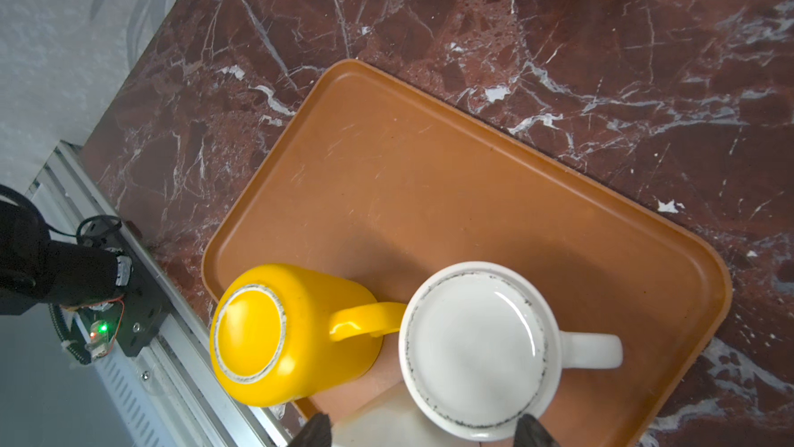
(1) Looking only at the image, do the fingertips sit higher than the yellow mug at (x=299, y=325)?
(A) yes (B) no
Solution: (B) no
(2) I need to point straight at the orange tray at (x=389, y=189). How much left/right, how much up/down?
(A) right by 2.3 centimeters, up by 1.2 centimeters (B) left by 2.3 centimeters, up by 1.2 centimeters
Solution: (B) left by 2.3 centimeters, up by 1.2 centimeters
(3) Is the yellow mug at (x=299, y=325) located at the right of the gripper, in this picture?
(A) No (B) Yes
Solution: (A) No
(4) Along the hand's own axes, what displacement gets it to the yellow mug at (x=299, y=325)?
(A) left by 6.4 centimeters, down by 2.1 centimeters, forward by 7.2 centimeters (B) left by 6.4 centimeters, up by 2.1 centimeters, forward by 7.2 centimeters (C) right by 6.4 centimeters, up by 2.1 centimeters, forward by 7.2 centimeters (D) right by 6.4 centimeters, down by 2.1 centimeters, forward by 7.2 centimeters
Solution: (A) left by 6.4 centimeters, down by 2.1 centimeters, forward by 7.2 centimeters
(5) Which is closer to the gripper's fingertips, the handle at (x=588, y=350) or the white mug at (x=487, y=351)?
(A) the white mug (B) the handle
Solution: (A) the white mug
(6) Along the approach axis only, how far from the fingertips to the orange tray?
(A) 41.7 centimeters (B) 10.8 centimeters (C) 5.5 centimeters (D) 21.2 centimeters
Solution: (D) 21.2 centimeters
